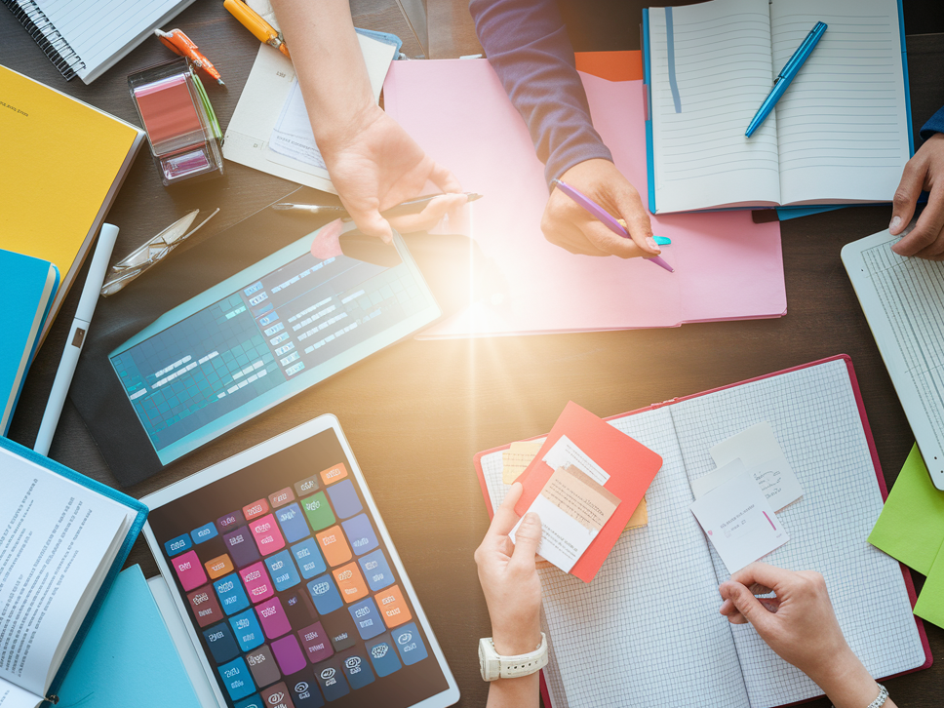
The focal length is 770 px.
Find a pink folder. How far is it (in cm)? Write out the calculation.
Position in the image: (519, 199)
Endpoints: (384, 86), (781, 315)
Size in the image = sqrt((781 - 384)^2 + (315 - 86)^2) = 458 px
True size ≈ 33.8 cm
Depth = focal length * true size / size in the image = 770 * 33.8 / 458 = 56.8 cm
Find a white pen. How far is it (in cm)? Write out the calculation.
Position in the image: (75, 335)
Endpoints: (40, 453), (112, 226)
Size in the image = sqrt((112 - 40)^2 + (453 - 226)^2) = 238 px
True size ≈ 17.2 cm
Depth = focal length * true size / size in the image = 770 * 17.2 / 238 = 55.6 cm
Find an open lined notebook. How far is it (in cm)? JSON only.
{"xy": [686, 573], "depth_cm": 55.0}
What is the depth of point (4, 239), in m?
0.55
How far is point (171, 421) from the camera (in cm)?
55.5
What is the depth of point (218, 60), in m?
0.58
